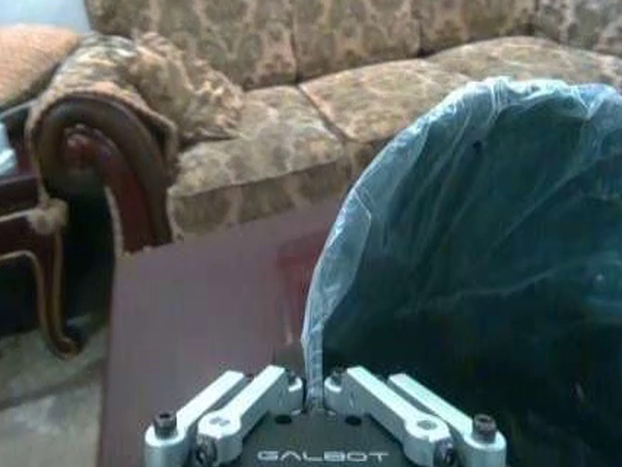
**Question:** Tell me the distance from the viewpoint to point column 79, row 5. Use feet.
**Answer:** 6.3ft

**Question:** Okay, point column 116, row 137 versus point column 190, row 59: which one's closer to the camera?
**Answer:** point column 116, row 137

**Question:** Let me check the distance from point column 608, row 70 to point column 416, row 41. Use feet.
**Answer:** 2.3ft

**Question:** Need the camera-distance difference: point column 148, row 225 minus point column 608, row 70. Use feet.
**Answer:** -1.0ft

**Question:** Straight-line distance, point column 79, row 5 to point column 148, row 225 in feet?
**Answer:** 3.4ft

